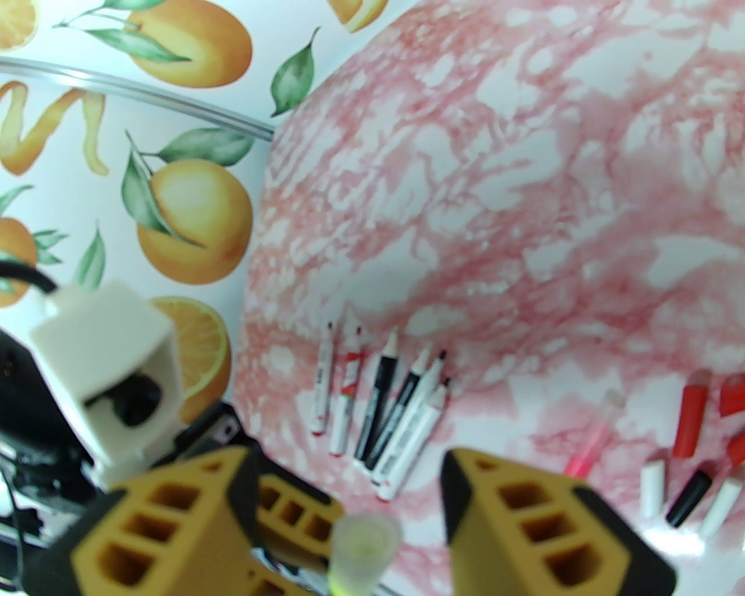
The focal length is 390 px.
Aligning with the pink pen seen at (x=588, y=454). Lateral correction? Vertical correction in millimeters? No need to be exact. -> 132 to the right, then 80 down
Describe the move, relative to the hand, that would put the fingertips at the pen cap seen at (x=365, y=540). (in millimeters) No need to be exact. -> 1 to the right, then 1 down, then 20 back
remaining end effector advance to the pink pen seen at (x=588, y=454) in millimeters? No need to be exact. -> 48
